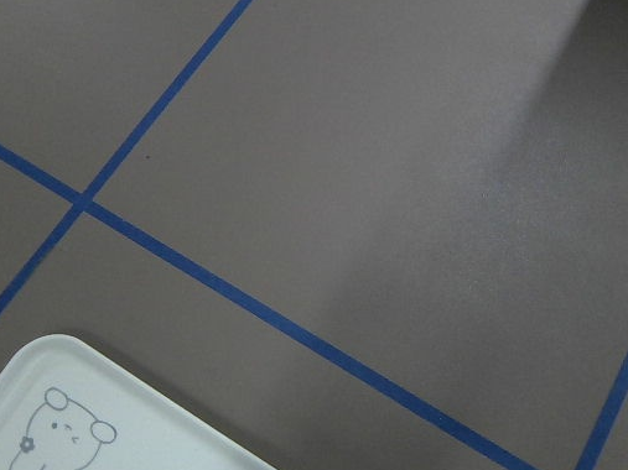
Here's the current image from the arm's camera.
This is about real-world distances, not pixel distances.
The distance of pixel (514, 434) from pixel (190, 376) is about 22.2 cm.
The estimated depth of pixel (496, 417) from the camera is 37.6 cm.
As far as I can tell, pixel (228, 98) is 47.2 cm from the camera.
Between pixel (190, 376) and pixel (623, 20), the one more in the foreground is pixel (190, 376).
